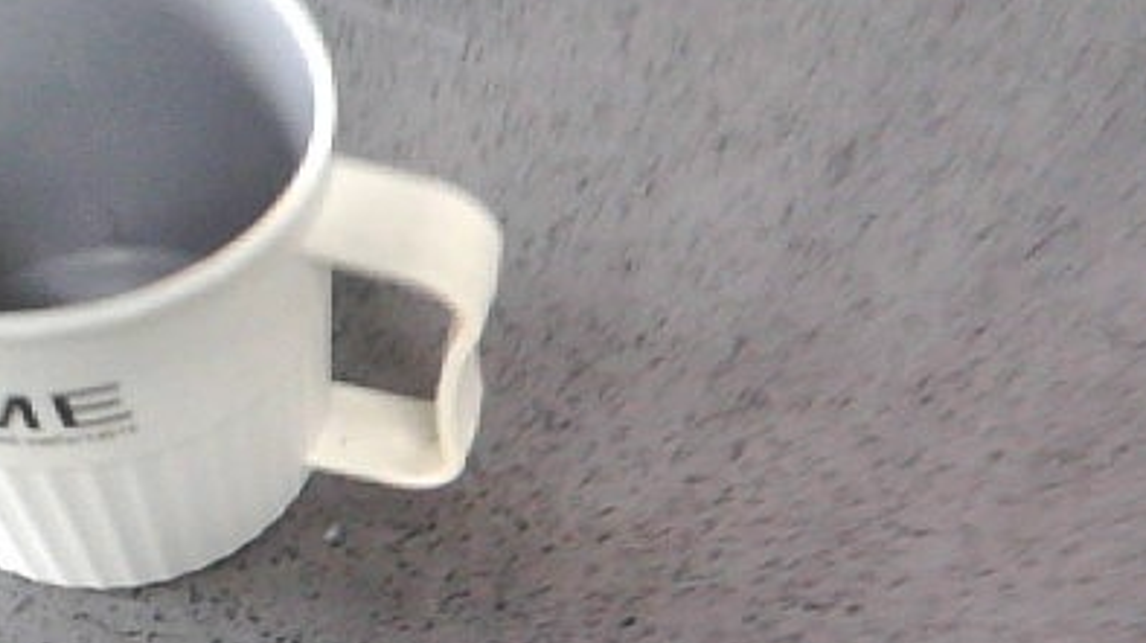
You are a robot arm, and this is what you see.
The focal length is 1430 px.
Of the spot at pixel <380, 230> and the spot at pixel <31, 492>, the spot at pixel <380, 230> is higher.
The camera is 26cm above the work surface.
